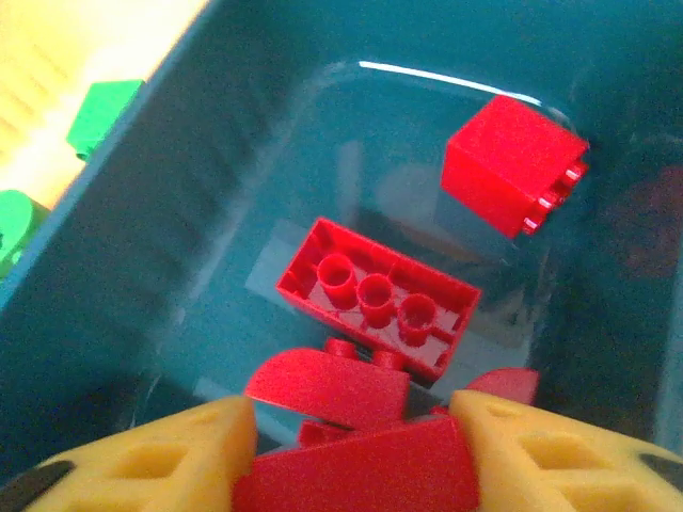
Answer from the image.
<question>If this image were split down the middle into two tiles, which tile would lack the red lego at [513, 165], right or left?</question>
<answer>left</answer>
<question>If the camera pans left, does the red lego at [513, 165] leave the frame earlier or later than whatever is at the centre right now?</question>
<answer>earlier</answer>
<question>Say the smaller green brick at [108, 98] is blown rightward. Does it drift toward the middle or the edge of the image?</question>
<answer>the middle</answer>
